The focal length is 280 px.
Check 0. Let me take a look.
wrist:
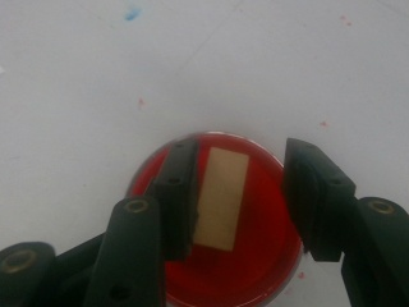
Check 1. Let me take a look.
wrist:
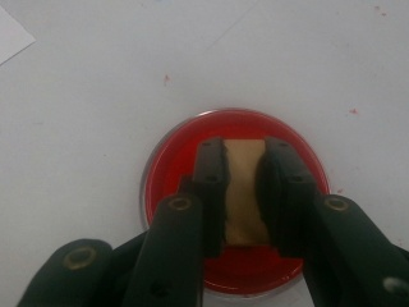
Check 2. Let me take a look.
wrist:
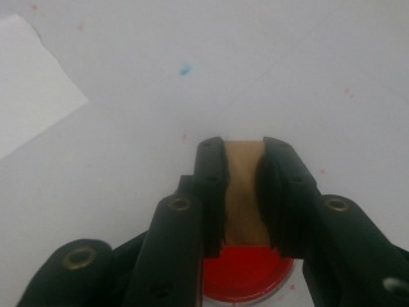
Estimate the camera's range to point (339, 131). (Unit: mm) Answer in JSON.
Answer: {"answer_mm": 210}
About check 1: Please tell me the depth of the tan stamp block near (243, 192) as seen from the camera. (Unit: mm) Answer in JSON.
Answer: {"answer_mm": 94}
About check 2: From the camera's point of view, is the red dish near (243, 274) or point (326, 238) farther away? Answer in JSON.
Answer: {"answer": "red dish near (243, 274)"}
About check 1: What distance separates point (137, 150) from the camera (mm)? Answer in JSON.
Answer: {"answer_mm": 132}
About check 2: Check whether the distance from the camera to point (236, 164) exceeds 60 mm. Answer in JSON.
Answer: {"answer": true}
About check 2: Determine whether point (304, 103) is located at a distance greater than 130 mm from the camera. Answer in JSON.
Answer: {"answer": true}
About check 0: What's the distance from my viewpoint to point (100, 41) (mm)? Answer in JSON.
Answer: {"answer_mm": 161}
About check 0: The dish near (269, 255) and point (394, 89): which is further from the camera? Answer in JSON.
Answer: {"answer": "point (394, 89)"}
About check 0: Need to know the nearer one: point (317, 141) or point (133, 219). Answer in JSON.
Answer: {"answer": "point (133, 219)"}
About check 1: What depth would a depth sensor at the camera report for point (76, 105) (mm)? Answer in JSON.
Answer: {"answer_mm": 139}
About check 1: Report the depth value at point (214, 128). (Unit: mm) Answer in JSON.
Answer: {"answer_mm": 123}
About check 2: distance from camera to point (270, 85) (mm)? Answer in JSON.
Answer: {"answer_mm": 223}
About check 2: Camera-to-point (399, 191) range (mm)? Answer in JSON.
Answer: {"answer_mm": 192}
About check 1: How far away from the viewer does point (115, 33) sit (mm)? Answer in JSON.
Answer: {"answer_mm": 156}
